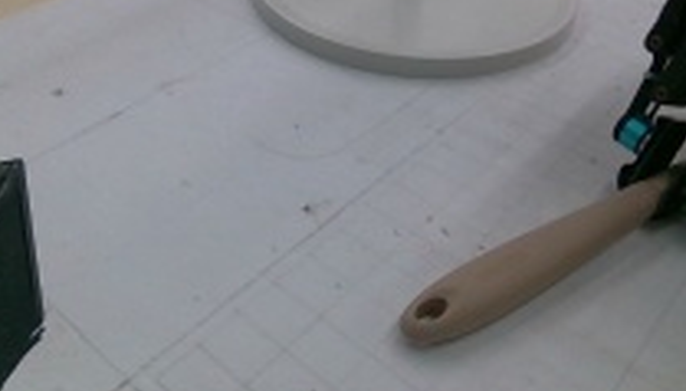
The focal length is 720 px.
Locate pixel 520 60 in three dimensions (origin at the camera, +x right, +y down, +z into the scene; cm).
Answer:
(9.9, -7.6, 40.2)

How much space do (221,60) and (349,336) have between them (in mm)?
195

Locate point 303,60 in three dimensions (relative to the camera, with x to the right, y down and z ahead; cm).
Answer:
(-2.3, -7.6, 40.0)

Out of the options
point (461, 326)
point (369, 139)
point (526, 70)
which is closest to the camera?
point (461, 326)

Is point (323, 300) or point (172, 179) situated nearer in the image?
point (323, 300)

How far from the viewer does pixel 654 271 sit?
0.299 m

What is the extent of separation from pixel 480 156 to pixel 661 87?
8.4 cm

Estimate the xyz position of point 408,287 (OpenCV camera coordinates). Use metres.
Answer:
(0.025, 0.036, 0.285)

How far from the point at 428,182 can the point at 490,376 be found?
0.101 m

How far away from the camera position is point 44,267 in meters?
0.282

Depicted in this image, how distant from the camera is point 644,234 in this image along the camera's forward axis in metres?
0.314

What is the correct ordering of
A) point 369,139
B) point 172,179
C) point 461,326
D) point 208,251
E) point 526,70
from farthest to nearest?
1. point 526,70
2. point 369,139
3. point 172,179
4. point 208,251
5. point 461,326

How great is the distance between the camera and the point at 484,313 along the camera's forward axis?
264 mm

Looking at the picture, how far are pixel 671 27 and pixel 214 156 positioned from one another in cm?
20.8

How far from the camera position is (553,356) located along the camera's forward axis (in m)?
0.266

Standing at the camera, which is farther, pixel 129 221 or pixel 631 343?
pixel 129 221

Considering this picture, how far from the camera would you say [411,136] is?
13.94 inches

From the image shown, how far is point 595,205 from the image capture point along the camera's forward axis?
0.978 ft

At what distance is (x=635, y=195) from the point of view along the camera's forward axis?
306mm

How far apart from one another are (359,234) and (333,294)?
1.34 inches

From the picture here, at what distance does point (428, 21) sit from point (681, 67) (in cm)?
15.5

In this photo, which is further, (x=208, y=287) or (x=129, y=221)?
(x=129, y=221)

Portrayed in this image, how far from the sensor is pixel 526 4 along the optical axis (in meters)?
0.435
